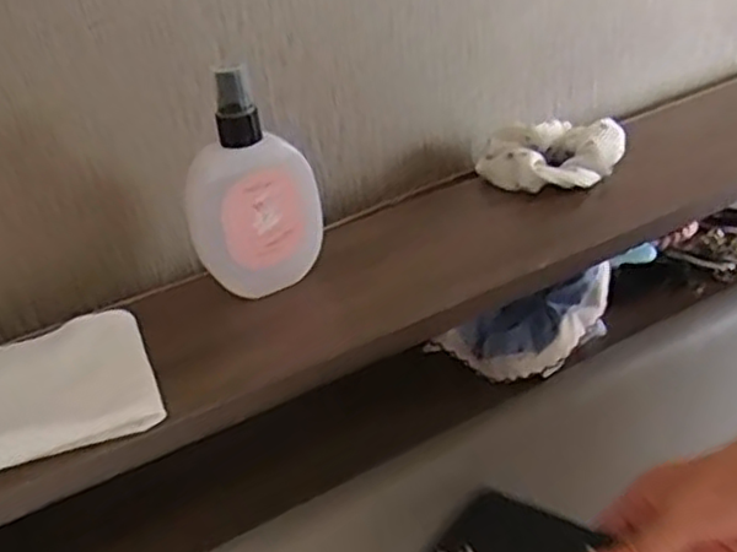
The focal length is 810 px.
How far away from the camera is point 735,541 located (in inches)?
14.54

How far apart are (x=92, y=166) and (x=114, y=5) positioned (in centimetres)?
8.9

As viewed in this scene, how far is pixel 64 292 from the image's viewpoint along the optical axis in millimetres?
470

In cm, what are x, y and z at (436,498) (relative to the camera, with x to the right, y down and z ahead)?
(4.0, 13.1, 47.7)

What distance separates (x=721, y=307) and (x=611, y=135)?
0.479 feet

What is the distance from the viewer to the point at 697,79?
2.190ft

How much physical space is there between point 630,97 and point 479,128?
5.76 inches

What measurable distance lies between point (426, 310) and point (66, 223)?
0.21 m

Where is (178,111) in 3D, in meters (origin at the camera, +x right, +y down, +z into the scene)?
(-0.109, -0.094, 0.459)

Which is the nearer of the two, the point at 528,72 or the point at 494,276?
the point at 494,276

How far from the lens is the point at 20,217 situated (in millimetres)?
444

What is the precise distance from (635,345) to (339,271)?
20.8 cm

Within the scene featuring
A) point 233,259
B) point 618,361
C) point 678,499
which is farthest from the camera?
point 618,361

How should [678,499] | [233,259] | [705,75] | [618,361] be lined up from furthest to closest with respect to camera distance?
[705,75]
[618,361]
[233,259]
[678,499]

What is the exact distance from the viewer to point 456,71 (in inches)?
21.33

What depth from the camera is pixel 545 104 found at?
23.41 inches

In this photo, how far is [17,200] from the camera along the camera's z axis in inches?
17.28

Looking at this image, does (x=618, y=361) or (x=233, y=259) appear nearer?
(x=233, y=259)

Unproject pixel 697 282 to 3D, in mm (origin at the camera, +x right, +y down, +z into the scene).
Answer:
(240, 5, 597)

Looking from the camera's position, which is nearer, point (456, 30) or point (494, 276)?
point (494, 276)

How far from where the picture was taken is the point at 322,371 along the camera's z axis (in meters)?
0.40

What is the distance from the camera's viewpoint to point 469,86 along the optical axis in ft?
1.81

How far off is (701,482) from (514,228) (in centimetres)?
18.1
